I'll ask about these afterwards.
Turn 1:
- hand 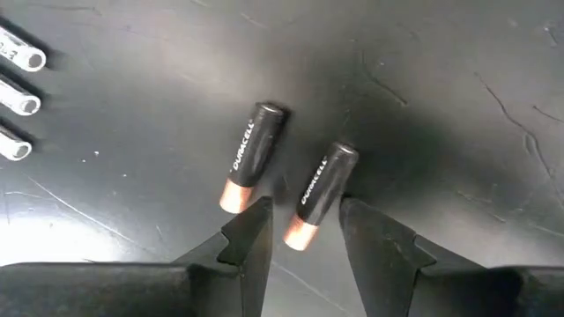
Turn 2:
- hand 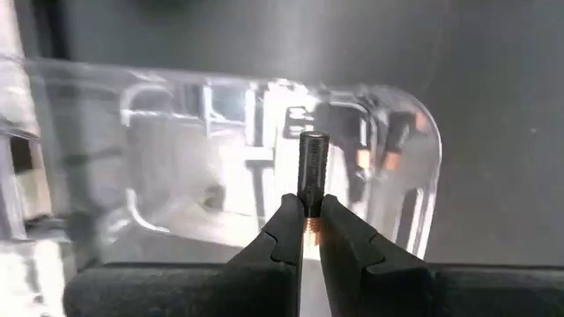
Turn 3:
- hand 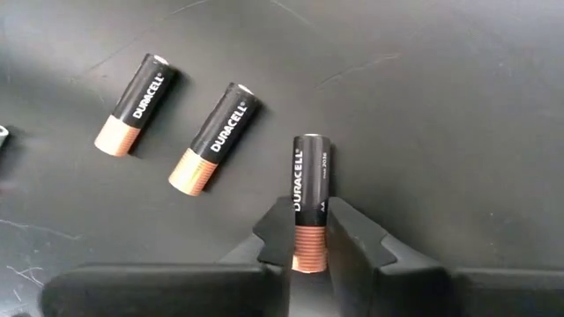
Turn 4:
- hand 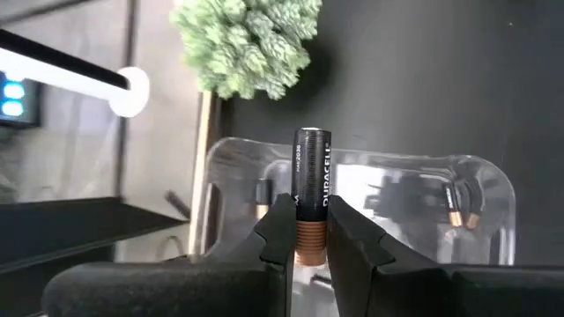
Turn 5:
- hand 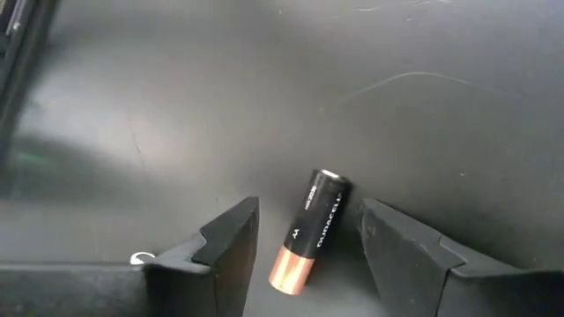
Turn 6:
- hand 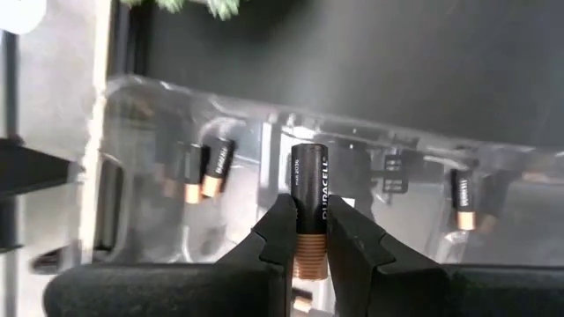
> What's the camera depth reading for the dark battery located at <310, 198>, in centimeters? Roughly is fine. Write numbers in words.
ten centimetres
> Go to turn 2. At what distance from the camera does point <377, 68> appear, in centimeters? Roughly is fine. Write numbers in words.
twenty-three centimetres
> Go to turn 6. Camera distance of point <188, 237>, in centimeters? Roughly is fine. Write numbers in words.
twenty-seven centimetres
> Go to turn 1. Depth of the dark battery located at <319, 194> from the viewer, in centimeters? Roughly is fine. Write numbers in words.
eleven centimetres
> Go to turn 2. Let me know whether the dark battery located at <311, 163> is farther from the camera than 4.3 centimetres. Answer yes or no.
yes
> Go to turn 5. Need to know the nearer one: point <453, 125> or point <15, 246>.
point <453, 125>
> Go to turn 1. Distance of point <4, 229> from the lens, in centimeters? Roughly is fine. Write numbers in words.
sixteen centimetres
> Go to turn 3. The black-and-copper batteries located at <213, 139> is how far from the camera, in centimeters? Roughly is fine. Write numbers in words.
ten centimetres
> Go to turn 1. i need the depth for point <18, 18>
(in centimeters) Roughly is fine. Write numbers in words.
twelve centimetres
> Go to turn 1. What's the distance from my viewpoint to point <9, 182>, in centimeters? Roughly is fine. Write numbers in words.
fifteen centimetres
